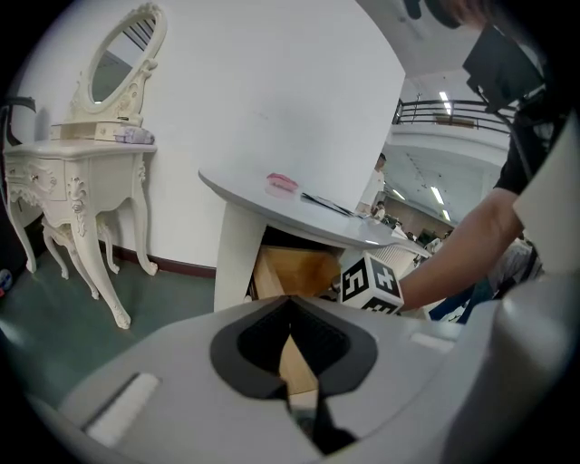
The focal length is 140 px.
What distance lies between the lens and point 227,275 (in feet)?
1.168

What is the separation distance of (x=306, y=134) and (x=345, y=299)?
0.734 metres

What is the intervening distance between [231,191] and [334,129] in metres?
0.769

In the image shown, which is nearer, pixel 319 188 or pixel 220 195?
pixel 220 195

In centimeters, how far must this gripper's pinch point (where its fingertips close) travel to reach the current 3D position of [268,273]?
14.7

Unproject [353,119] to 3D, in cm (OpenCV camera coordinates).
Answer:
(38.2, -65.0, 62.1)

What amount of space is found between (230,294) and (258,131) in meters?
0.676

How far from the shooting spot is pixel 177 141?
0.455 m

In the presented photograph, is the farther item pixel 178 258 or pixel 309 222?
pixel 178 258

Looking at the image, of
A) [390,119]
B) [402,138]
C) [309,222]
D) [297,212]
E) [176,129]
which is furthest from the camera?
[402,138]

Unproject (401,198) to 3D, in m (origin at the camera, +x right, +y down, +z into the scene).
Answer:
(5.761, -1.610, 5.684)

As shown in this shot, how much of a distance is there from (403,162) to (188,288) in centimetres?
494.0

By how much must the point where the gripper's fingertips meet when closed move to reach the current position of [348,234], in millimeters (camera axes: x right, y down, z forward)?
(75, -48, 68)

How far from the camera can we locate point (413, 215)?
214.50 inches

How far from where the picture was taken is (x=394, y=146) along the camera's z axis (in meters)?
2.330

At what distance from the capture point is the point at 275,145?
0.601 metres

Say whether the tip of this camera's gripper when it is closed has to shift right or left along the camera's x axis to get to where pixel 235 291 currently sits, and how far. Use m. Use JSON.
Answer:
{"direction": "left", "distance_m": 0.152}

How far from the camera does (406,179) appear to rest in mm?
3764

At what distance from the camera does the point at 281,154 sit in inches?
24.80

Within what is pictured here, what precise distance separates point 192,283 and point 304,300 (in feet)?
3.214

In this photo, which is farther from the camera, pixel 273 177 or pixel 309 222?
pixel 273 177

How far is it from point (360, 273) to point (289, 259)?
0.669ft

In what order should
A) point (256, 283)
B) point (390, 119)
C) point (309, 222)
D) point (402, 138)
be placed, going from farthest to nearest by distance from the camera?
point (402, 138)
point (390, 119)
point (256, 283)
point (309, 222)

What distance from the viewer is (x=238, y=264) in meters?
0.308

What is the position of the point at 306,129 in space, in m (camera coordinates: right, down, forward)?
(0.094, -0.515, 0.598)

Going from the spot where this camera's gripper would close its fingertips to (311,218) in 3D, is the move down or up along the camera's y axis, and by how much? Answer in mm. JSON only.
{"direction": "up", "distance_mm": 69}

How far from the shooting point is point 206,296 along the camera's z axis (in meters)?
0.738
